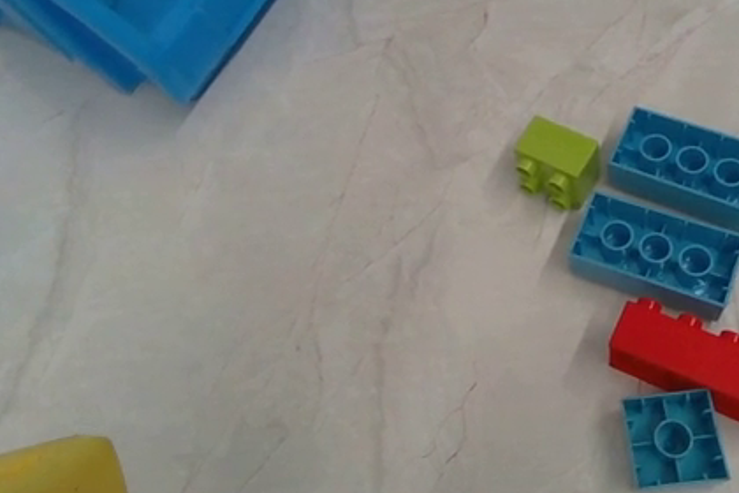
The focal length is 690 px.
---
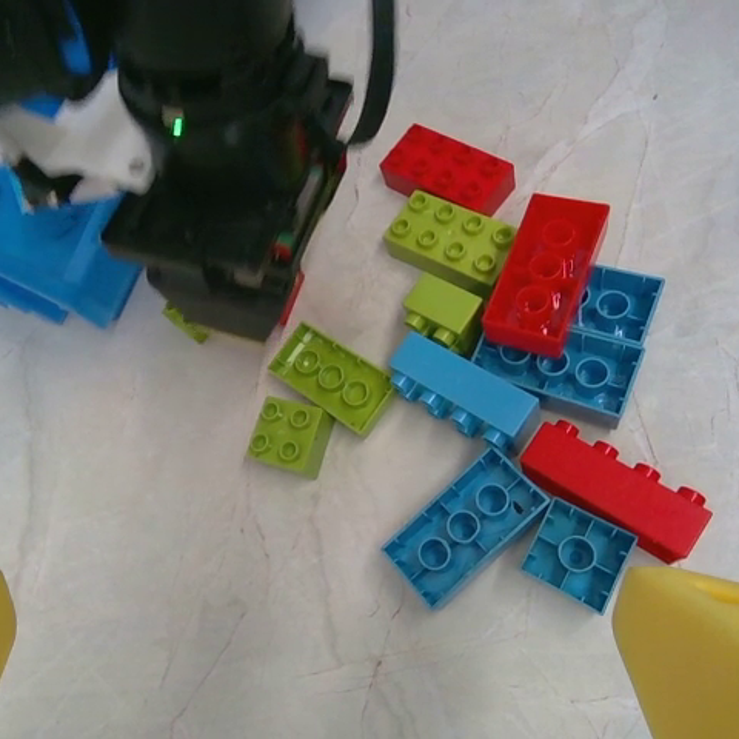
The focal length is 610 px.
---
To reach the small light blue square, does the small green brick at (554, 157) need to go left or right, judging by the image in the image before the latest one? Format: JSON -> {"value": "right"}
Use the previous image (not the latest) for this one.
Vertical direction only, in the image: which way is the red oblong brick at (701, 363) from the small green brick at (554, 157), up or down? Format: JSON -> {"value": "down"}
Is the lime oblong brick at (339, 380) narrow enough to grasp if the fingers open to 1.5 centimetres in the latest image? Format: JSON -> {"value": false}
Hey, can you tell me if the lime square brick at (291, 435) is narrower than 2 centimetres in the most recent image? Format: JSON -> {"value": false}
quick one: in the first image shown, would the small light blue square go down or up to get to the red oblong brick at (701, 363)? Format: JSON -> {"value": "up"}
